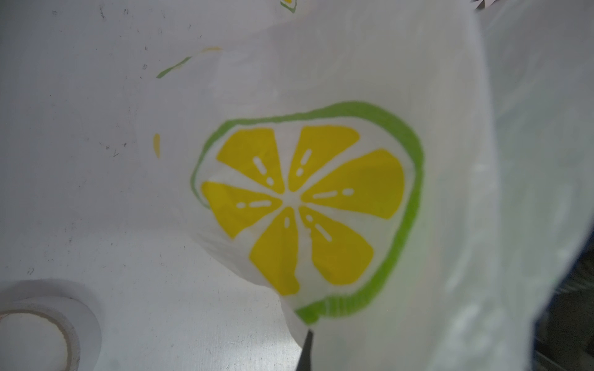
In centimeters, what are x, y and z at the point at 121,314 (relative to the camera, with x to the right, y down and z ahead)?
(-18.7, 10.3, 20.0)

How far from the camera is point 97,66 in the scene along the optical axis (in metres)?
0.23

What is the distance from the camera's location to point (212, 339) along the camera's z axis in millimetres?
218

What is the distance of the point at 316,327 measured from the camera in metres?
0.08

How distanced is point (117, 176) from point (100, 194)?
22 mm

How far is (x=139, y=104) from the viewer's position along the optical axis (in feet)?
0.77

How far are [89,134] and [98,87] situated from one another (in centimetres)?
5.0

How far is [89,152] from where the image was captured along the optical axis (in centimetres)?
21.4

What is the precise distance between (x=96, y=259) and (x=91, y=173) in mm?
82

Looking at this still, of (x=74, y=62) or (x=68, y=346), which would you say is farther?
(x=74, y=62)

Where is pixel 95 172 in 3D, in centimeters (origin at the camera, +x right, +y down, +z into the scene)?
(-22.5, -2.6, 21.3)

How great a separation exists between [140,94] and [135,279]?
0.19m

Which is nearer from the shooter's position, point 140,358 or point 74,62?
point 140,358

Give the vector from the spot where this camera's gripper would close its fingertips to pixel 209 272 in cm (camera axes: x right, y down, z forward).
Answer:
(-11.5, 2.4, 13.3)

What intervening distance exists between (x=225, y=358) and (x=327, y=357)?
8.35 inches

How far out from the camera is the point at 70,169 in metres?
0.21

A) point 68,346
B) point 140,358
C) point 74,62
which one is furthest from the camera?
point 74,62

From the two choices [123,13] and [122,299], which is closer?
[122,299]

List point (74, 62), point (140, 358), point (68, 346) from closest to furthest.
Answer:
point (68, 346), point (140, 358), point (74, 62)

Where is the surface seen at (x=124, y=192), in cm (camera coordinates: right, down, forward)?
(-19.9, -0.7, 21.7)

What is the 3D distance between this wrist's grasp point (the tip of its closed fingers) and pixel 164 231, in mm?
205

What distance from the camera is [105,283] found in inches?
7.90

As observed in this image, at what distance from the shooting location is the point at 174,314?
8.35 inches

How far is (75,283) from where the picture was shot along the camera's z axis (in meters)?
0.19

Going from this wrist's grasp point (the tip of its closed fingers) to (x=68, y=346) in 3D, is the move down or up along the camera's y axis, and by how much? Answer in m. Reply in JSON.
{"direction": "down", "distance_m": 0.058}
